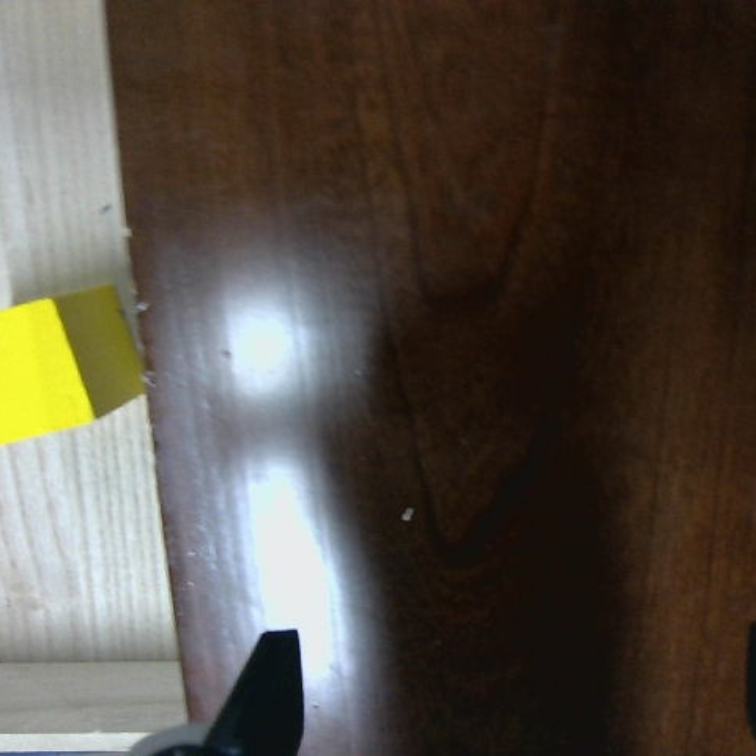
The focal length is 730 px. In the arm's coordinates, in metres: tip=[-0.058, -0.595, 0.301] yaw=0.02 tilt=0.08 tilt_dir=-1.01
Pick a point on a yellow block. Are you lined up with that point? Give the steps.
Yellow block: at (43, 366)
Where the gripper would land: (488, 497)
Gap right in the image ≈ -0.165 m
Gap up in the image ≈ 0.045 m
Image right, in the arm's axes = (cos(yaw), sin(yaw)) = (cos(0.02), sin(0.02)) = (1.000, 0.020)
Image up, in the arm's axes = (-sin(yaw), cos(yaw)) = (-0.020, 1.000)
Move = gap right × image right + gap up × image up = -0.165 × (1.000, 0.020) + 0.045 × (-0.020, 1.000) = (-0.166, 0.042) m
Target = tip + move = (-0.058, -0.595) + (-0.166, 0.042) = (-0.224, -0.553) m
Distance to move = √((-0.166)² + 0.042²) = 0.171 m
Lined up (within 0.02 m)? 0.171 ≥ 0.02, so no
